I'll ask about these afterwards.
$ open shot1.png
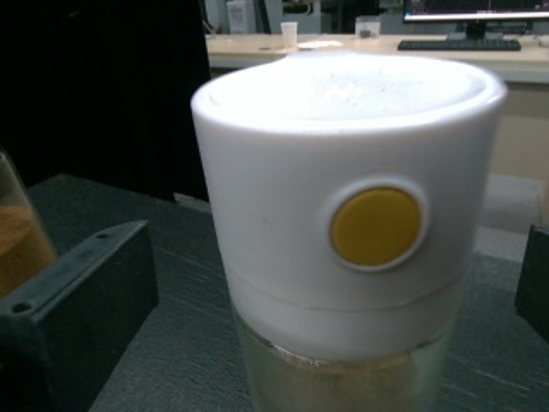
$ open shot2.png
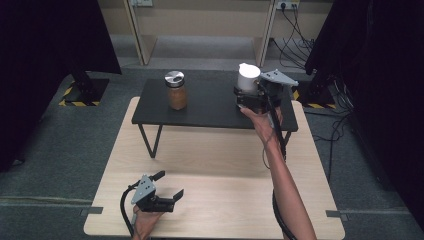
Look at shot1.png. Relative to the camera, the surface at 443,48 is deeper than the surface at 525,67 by 23 centimetres.
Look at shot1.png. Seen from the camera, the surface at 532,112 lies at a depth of 119 centimetres.
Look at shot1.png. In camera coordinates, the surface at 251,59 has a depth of 157 centimetres.
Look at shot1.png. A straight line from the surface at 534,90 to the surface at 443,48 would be 36 centimetres long.
